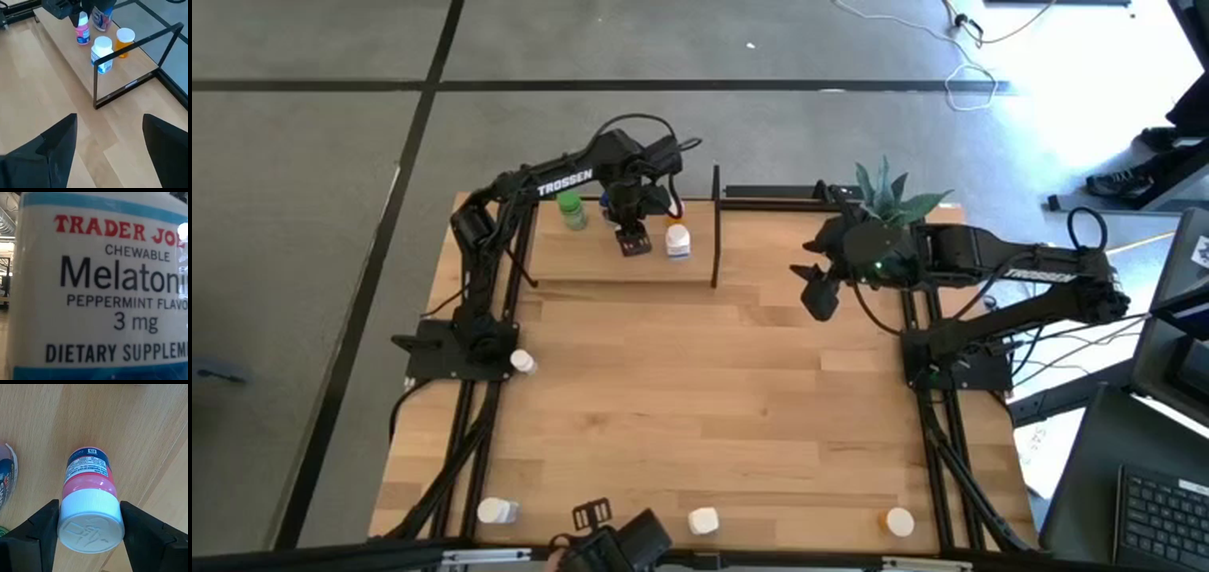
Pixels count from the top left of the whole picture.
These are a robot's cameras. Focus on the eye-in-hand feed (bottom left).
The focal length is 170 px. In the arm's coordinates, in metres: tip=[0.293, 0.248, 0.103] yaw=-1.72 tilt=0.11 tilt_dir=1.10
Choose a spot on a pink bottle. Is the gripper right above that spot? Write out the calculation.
Pink bottle: at (89, 509)
Spot straight below the gripper: (92, 508)
Offset right in the picture ≈ -0.002 m
Offset up in the picture ≈ 0.011 m
Picture right, in the arm's axes = (cos(yaw), sin(yaw)) = (cos(-1.72), sin(-1.72)) = (-0.149, -0.989)
Picture up, in the arm's axes = (-sin(yaw), cos(yaw)) = (0.989, -0.149)
Move = offset right × picture right + offset up × picture up = -0.002 × (-0.149, -0.989) + 0.011 × (0.989, -0.149) = (0.011, 0.000) m
Goal = tip + move = (0.293, 0.248) + (0.011, 0.000) = (0.304, 0.248) m
Distance to move = √(0.011² + 0.000²) = 0.011 m
Lined up (within 0.02 m)? 0.011 < 0.02, so yes
